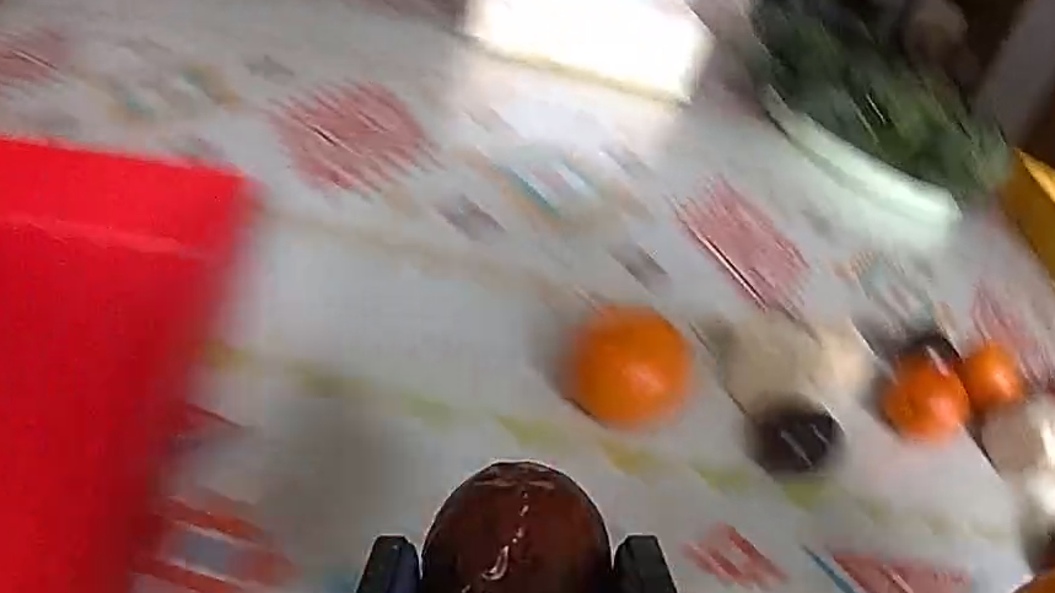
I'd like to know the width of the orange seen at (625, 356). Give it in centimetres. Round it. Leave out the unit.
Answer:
4
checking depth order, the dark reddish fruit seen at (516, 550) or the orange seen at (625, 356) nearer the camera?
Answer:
dark reddish fruit
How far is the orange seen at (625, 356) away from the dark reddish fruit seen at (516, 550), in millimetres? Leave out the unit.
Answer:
106
